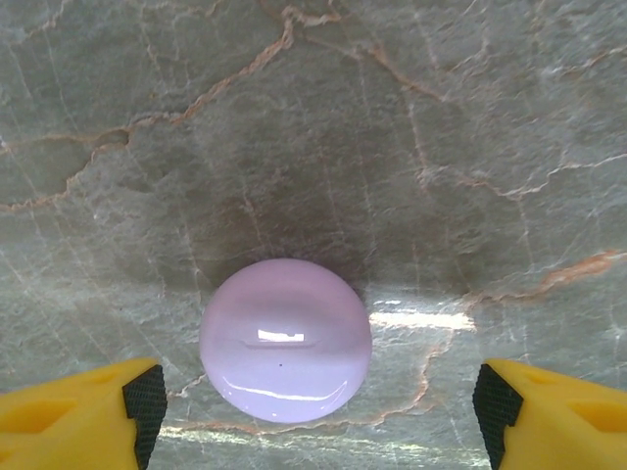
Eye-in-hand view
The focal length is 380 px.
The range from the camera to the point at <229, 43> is 9.9 centimetres.
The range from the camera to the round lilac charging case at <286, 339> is 10.3 centimetres.
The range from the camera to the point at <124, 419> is 7.7 centimetres.
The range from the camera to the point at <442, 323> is 11.9 centimetres.
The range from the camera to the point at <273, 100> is 10.2 centimetres.
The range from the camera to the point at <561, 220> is 10.8 centimetres.
